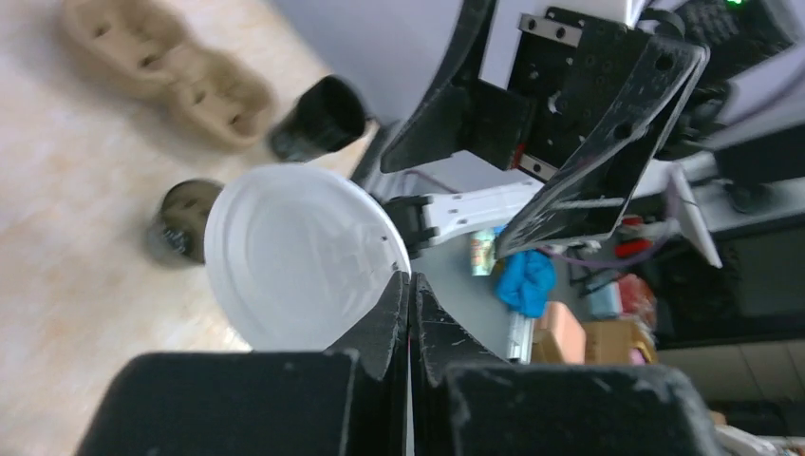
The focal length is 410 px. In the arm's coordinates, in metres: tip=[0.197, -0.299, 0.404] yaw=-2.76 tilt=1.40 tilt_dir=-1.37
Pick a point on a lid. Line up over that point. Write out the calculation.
Lid: pixel (306, 252)
Where the gripper would land: (121, 369)
Gap right in the picture ≈ -0.022 m, ignoring height (the point only appears right of the landing spot because of the viewpoint)
Gap up in the picture ≈ 0.015 m
Picture right, in the arm's axes = (cos(yaw), sin(yaw)) = (cos(-2.76), sin(-2.76)) = (-0.928, -0.372)
Picture up, in the arm's axes = (-sin(yaw), cos(yaw)) = (0.372, -0.928)
Move = gap right * picture right + gap up * picture up = -0.022 * (-0.928, -0.372) + 0.015 * (0.372, -0.928) = (0.026, -0.006) m
Goal = tip + move = (0.197, -0.299) + (0.026, -0.006) = (0.223, -0.305) m
Distance to move = sqrt(0.026^2 + (-0.006)^2) = 0.027 m
Already lined up (within 0.02 m)? 0.027 >= 0.02, so no
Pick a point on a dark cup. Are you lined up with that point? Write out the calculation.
Dark cup: pixel (177, 228)
Where the gripper would land: (121, 369)
Gap right in the picture ≈ -0.007 m, ignoring height (the point only appears right of the landing spot because of the viewpoint)
Gap up in the picture ≈ 0.118 m
Picture right, in the arm's axes = (cos(yaw), sin(yaw)) = (cos(-2.76), sin(-2.76)) = (-0.928, -0.372)
Picture up, in the arm's axes = (-sin(yaw), cos(yaw)) = (0.372, -0.928)
Move = gap right * picture right + gap up * picture up = -0.007 * (-0.928, -0.372) + 0.118 * (0.372, -0.928) = (0.050, -0.107) m
Goal = tip + move = (0.197, -0.299) + (0.050, -0.107) = (0.247, -0.406) m
Distance to move = sqrt(0.050^2 + (-0.107)^2) = 0.118 m
Lined up (within 0.02 m)? 0.118 >= 0.02, so no
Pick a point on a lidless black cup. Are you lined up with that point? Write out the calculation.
Lidless black cup: pixel (323, 125)
Where the gripper would land: (121, 369)
Gap right in the picture ≈ 0.115 m
Gap up in the picture ≈ 0.291 m
Picture right, in the arm's axes = (cos(yaw), sin(yaw)) = (cos(-2.76), sin(-2.76)) = (-0.928, -0.372)
Picture up, in the arm's axes = (-sin(yaw), cos(yaw)) = (0.372, -0.928)
Move = gap right * picture right + gap up * picture up = 0.115 * (-0.928, -0.372) + 0.291 * (0.372, -0.928) = (0.002, -0.313) m
Goal = tip + move = (0.197, -0.299) + (0.002, -0.313) = (0.199, -0.612) m
Distance to move = sqrt(0.002^2 + (-0.313)^2) = 0.313 m
Lined up (within 0.02 m)? 0.313 >= 0.02, so no
